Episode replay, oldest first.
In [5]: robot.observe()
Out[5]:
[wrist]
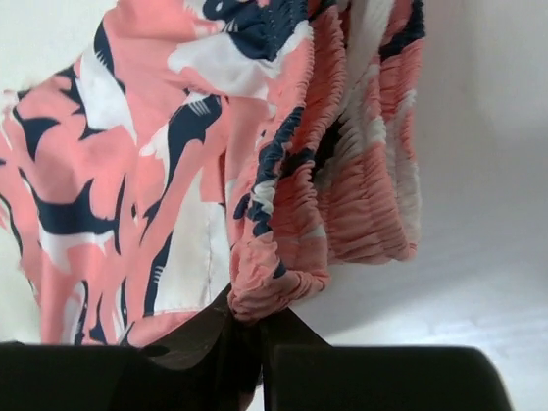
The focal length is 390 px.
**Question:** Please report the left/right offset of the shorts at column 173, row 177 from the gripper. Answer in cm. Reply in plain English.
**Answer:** From here, 4.7 centimetres to the left.

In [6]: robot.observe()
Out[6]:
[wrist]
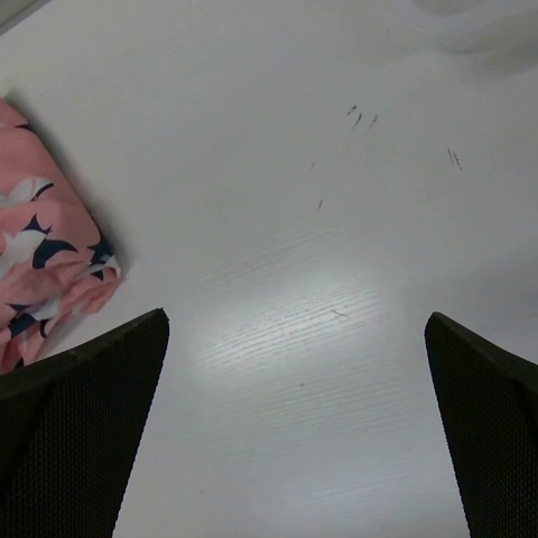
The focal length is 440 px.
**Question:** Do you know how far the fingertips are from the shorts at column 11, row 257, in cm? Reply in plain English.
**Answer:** 40.7 centimetres away.

